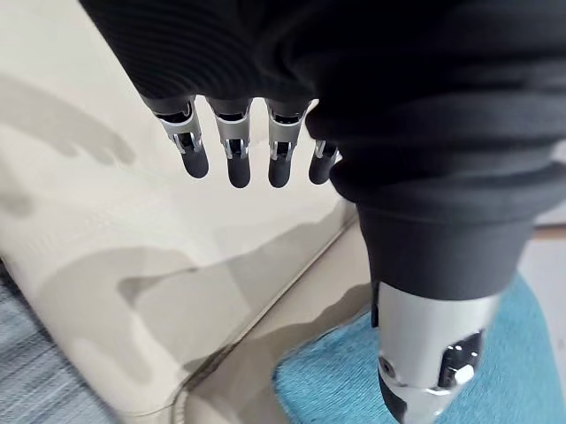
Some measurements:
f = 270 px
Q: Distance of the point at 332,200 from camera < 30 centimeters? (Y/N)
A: N
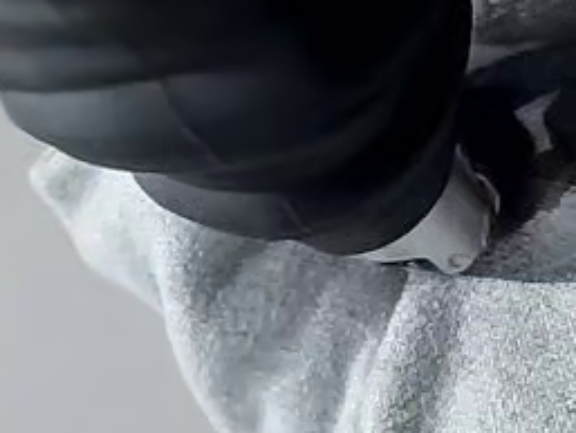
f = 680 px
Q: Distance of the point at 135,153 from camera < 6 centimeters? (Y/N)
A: N
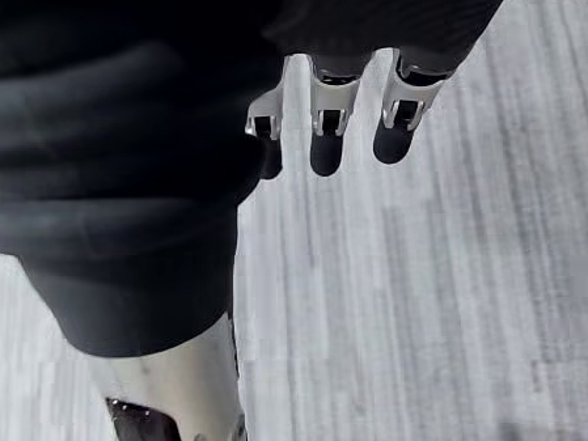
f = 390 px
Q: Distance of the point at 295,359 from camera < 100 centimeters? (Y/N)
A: Y
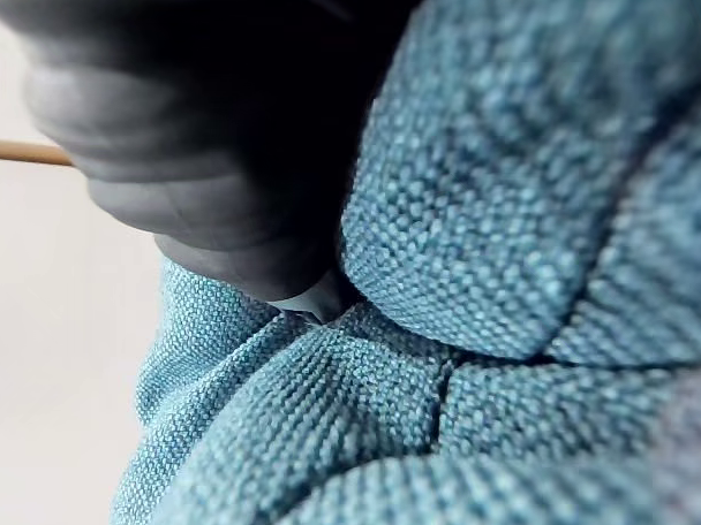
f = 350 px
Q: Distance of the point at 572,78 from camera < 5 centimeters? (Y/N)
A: Y
